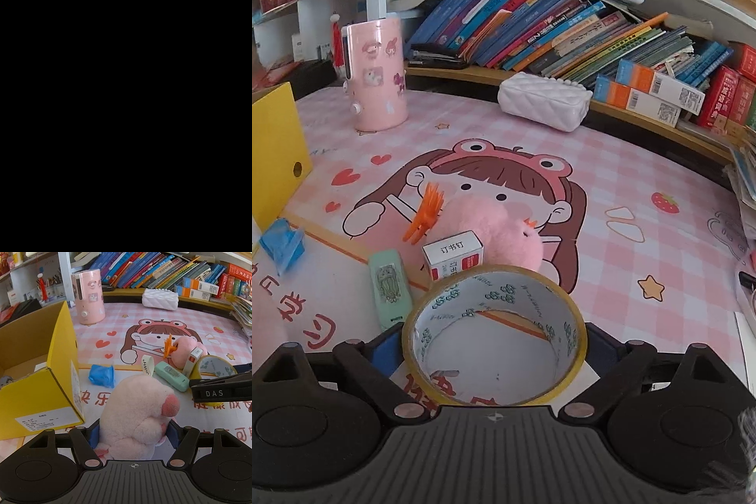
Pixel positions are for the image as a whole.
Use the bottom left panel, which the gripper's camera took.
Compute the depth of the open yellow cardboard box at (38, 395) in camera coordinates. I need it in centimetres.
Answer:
13.1 cm.
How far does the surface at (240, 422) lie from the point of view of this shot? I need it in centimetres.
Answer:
17.8 cm.
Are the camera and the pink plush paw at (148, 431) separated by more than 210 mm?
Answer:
No.
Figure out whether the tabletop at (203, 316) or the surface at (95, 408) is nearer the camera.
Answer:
The surface at (95, 408).
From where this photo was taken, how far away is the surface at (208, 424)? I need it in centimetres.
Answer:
18.5 cm.
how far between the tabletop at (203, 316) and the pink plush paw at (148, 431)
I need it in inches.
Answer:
19.6 in.
